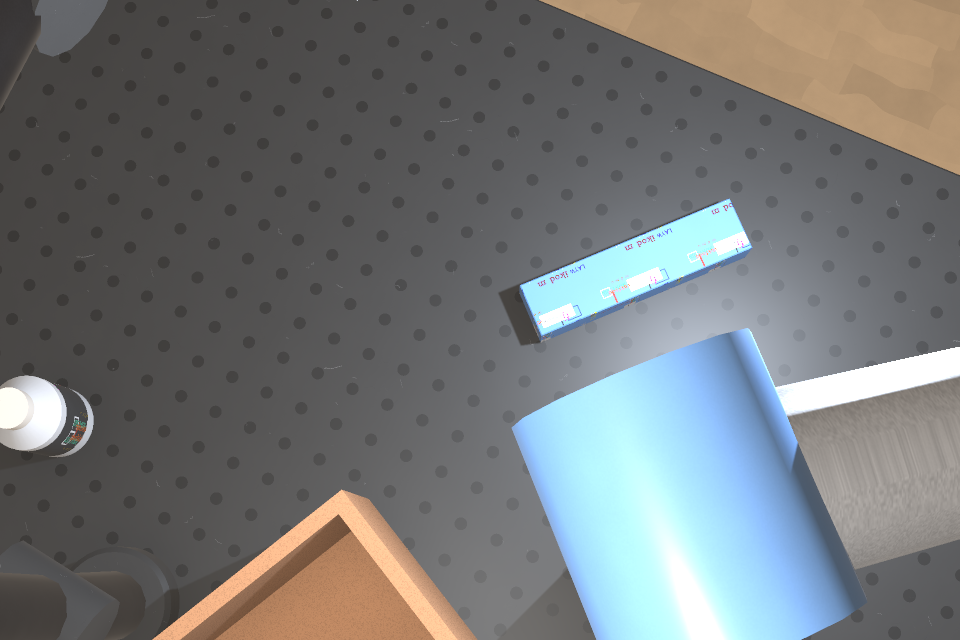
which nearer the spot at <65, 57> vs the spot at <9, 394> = spot at <9, 394>
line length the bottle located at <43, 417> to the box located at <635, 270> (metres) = 0.460
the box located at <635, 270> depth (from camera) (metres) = 1.089
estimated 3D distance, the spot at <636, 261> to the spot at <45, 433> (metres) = 0.466
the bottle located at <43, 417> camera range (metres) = 1.029
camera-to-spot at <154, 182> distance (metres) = 1.151
